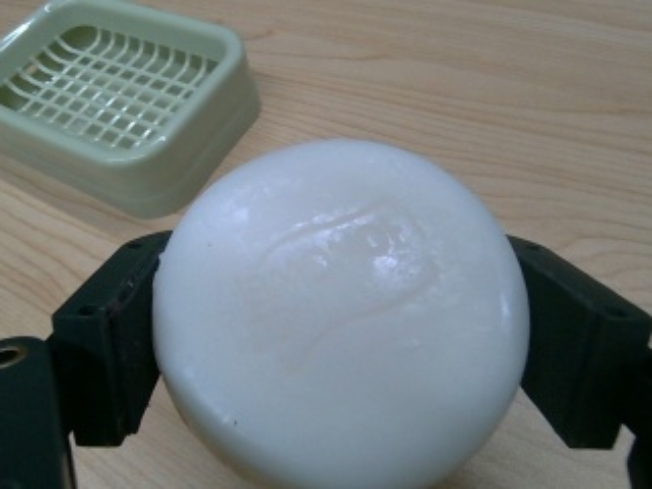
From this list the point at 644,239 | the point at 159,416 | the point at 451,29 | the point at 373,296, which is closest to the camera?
the point at 373,296

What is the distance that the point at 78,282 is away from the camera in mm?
166

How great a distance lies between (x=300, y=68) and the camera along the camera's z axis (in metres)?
0.222

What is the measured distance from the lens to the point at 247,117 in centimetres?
19.8

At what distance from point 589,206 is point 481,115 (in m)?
0.058

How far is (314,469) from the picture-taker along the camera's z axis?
0.063 meters

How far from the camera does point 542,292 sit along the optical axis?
8.2 cm

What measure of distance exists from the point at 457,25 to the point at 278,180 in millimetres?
196

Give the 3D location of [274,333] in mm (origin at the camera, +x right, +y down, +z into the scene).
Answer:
(-8, 14, 69)

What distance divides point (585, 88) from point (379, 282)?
0.184 meters

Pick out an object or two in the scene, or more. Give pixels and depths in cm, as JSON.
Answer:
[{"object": "dish", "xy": [115, 100], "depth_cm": 19.7}]

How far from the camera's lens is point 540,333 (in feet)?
0.270

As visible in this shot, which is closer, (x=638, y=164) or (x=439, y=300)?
(x=439, y=300)

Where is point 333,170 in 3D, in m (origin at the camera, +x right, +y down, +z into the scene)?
(0.001, -0.013, 0.080)

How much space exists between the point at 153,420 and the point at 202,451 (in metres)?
0.019

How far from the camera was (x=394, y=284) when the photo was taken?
7.2 centimetres

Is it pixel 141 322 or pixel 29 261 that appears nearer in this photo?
pixel 141 322

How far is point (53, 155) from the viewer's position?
0.171 meters
